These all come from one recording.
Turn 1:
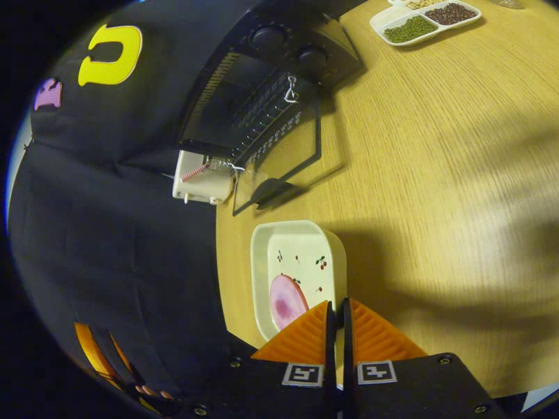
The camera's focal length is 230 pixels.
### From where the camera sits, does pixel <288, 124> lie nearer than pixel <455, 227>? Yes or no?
no

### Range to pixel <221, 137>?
442 millimetres from the camera.

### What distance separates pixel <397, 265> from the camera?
Maybe 176 millimetres.

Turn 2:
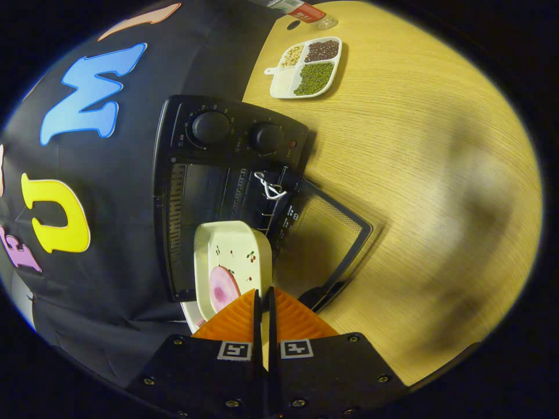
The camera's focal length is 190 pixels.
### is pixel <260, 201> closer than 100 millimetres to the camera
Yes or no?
no

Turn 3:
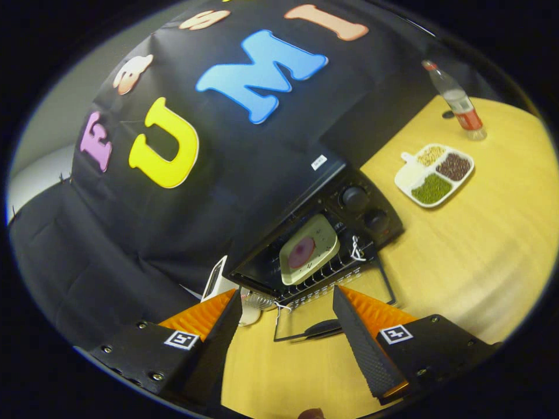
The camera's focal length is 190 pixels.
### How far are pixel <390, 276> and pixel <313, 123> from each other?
My estimate is 437 millimetres.

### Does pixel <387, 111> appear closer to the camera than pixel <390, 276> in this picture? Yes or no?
no

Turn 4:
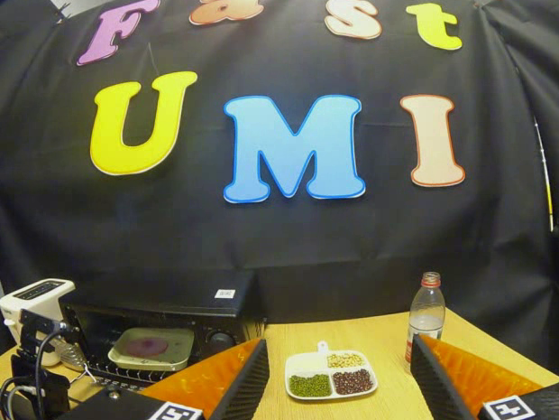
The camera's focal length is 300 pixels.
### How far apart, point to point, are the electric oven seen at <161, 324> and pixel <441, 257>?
Estimated: 636 millimetres.

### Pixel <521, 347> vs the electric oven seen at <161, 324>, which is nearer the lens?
The electric oven seen at <161, 324> is closest.

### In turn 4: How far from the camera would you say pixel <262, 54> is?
Somewhere near 634 millimetres.

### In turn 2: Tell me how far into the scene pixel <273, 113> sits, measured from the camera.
Roughly 183 millimetres from the viewpoint.

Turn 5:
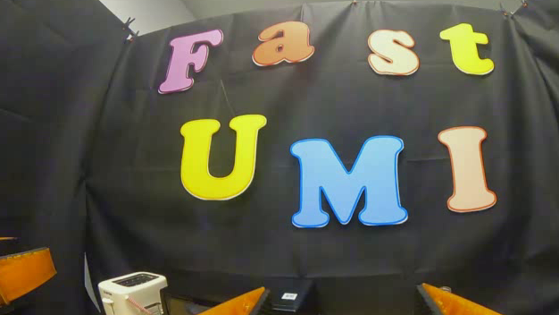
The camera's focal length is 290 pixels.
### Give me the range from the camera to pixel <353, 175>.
About 762 millimetres from the camera.

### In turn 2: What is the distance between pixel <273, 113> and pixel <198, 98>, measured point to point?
The distance is about 86 millimetres.

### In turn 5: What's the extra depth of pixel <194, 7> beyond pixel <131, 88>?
Around 1266 millimetres, I think.

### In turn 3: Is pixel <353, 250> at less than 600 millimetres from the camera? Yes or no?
yes

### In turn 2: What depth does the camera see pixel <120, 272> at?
Close to 463 millimetres.

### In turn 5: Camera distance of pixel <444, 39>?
That's 801 millimetres.

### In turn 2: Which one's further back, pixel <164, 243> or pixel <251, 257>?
Probably pixel <164, 243>.

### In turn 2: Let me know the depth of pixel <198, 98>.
131 millimetres.

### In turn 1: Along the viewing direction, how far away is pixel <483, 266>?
Roughly 107 millimetres from the viewpoint.

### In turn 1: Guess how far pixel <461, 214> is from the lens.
129 millimetres from the camera.

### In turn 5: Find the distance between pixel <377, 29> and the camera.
Pixel <377, 29> sits about 872 millimetres away.

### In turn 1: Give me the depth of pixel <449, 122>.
Maybe 139 millimetres.

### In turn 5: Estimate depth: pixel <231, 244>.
About 811 millimetres.

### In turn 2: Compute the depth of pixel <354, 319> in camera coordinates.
181 millimetres from the camera.

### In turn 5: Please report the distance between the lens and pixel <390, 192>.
I'd say 725 millimetres.

